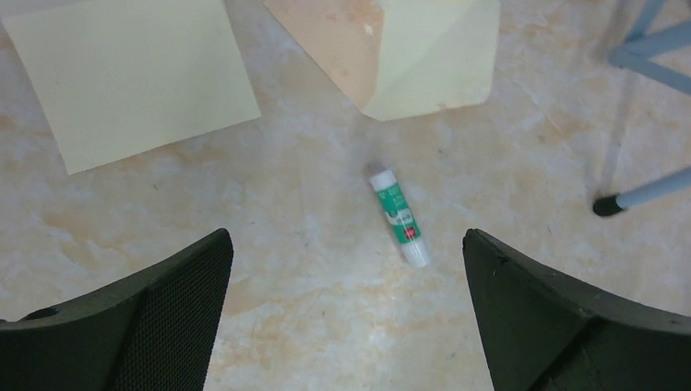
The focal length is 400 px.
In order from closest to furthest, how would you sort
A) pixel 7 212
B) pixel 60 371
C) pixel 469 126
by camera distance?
pixel 60 371, pixel 7 212, pixel 469 126

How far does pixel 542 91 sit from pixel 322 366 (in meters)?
0.306

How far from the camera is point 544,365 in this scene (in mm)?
88

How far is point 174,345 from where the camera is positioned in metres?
0.101

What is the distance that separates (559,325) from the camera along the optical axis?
82mm

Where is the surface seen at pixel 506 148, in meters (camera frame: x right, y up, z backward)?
(0.143, 0.042, -0.351)

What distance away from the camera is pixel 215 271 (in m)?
0.129

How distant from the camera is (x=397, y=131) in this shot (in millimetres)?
328

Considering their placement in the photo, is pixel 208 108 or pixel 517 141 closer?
pixel 208 108

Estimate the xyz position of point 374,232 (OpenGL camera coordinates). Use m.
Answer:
(0.023, -0.030, -0.327)

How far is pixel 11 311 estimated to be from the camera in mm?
272

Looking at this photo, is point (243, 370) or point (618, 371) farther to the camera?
point (243, 370)

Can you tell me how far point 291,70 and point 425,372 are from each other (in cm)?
27.3

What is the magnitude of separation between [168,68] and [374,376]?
29.0 cm

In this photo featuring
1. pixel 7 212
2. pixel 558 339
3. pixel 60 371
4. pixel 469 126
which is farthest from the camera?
pixel 469 126

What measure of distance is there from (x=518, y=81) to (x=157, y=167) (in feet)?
1.010

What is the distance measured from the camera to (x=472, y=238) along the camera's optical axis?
140mm

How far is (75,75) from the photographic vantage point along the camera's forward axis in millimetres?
274

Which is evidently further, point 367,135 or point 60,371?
point 367,135

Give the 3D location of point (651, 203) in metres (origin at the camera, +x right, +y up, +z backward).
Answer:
(0.302, -0.008, -0.388)

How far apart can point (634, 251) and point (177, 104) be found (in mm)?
433

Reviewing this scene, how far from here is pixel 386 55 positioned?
1.055 feet

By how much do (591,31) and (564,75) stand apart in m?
0.052
